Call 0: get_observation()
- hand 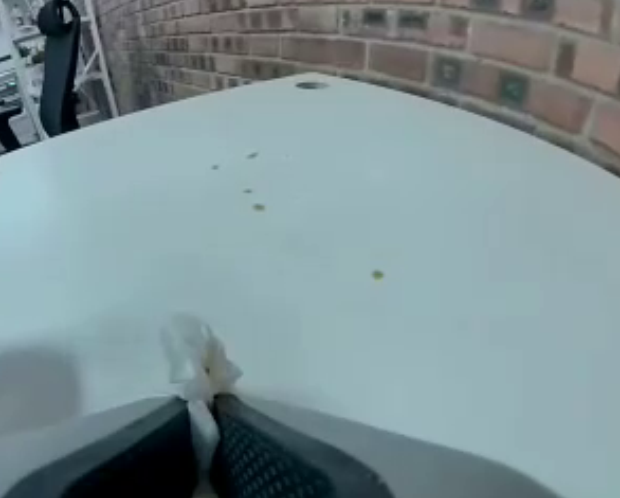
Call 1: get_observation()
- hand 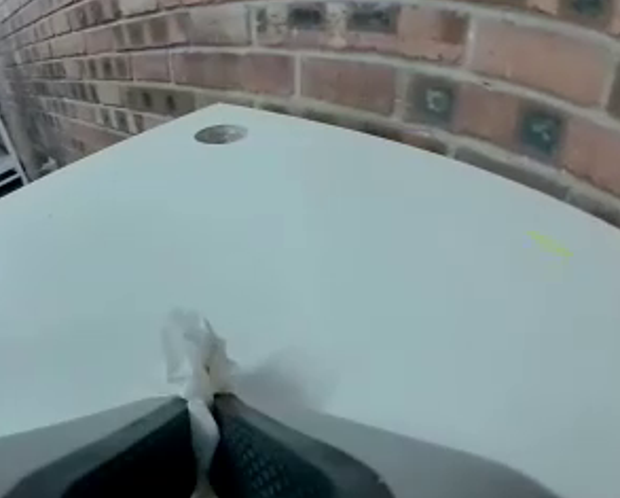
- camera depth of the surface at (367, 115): 341 mm
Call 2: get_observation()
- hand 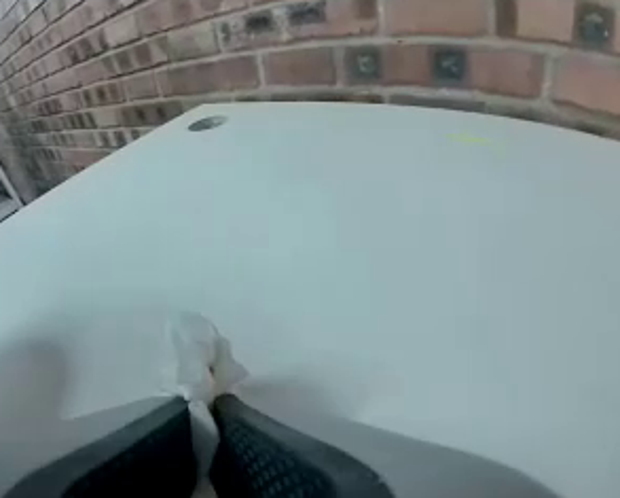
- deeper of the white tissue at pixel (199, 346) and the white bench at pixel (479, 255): the white bench
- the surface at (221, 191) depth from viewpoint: 249 mm
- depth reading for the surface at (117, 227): 220 mm
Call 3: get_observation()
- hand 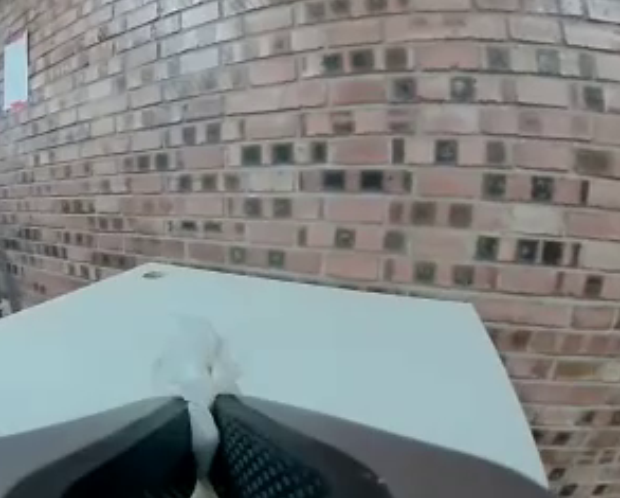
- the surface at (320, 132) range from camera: 665 mm
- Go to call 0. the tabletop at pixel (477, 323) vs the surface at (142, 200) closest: the tabletop at pixel (477, 323)
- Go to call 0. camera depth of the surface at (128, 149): 299 mm
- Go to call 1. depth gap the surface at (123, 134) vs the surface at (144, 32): 196 mm
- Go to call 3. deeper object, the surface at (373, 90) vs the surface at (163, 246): the surface at (163, 246)
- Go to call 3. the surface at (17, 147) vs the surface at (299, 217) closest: the surface at (299, 217)
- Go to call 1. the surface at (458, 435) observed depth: 119 mm
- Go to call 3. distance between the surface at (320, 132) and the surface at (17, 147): 1220 mm
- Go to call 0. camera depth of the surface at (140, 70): 1331 mm
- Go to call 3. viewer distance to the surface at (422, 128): 623 mm
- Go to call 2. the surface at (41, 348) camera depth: 130 mm
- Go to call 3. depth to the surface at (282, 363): 418 mm
